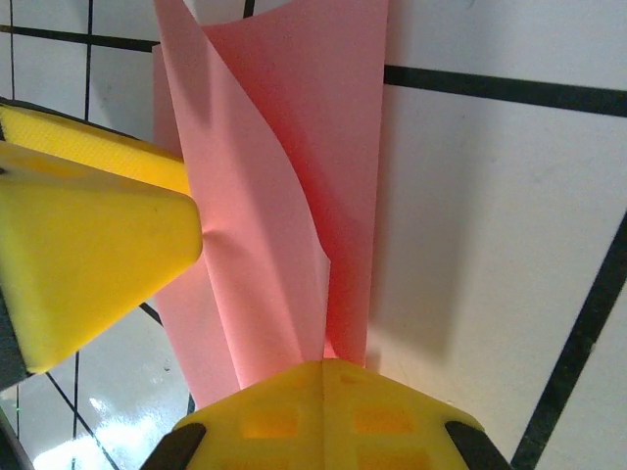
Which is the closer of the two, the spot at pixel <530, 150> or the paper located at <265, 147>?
The spot at pixel <530, 150>.
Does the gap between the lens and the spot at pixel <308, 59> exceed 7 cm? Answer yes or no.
Yes.
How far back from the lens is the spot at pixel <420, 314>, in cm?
8.6 cm.
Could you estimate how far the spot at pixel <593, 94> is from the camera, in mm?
63 mm.
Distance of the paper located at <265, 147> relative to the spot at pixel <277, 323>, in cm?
4.7 cm.
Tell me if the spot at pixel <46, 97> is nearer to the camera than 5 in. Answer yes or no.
No.
